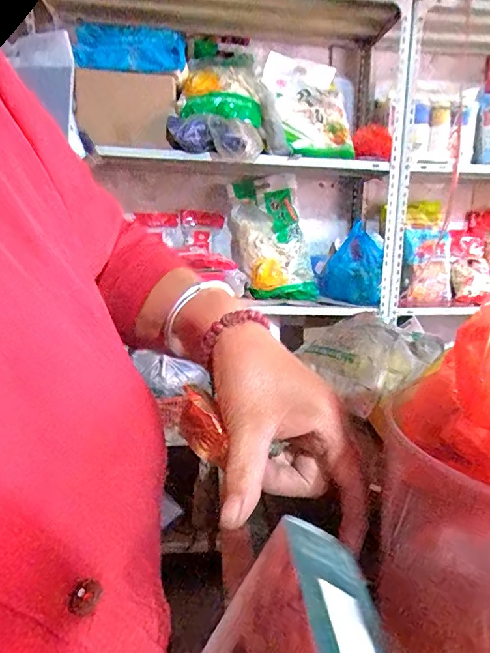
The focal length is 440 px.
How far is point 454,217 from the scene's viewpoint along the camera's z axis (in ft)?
5.496

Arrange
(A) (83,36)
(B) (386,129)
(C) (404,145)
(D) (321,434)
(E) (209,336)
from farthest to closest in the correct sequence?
1. (B) (386,129)
2. (C) (404,145)
3. (A) (83,36)
4. (E) (209,336)
5. (D) (321,434)

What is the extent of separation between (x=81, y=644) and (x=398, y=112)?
1.494m

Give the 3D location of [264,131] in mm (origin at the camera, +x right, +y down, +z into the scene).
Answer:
(52, -530, 1197)

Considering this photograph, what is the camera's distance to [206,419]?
30.1cm

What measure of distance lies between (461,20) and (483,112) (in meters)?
0.449

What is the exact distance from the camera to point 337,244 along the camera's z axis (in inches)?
65.42

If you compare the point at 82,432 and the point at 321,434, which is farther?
the point at 321,434

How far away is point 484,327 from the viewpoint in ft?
0.600

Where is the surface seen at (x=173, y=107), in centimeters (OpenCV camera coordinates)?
(-19.1, -58.4, 117.3)

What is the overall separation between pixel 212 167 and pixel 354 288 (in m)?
0.641

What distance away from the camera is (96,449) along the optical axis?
0.677 ft

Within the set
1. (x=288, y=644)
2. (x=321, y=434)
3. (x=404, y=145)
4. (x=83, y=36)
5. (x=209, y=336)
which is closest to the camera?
(x=288, y=644)

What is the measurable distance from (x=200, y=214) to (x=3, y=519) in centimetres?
150.3

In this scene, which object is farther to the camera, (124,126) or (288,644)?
(124,126)

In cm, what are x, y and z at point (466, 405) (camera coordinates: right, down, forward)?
(9.8, 3.5, 19.5)

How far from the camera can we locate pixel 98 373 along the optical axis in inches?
8.88

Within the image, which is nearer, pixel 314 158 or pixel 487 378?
pixel 487 378

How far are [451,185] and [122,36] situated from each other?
1137 mm

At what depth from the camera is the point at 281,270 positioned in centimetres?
148.5

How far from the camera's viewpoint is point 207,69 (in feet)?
4.106

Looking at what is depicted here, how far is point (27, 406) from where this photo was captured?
0.584ft

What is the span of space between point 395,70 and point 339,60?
21.1cm
